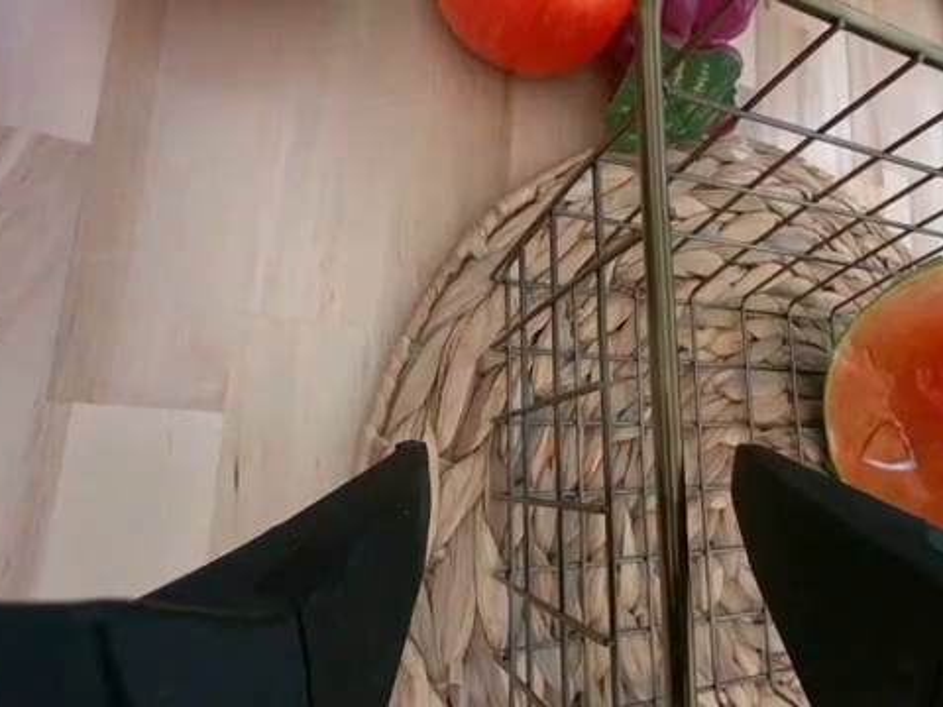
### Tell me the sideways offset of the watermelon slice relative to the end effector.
145 mm to the right

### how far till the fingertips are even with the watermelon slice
Approx. 129 mm

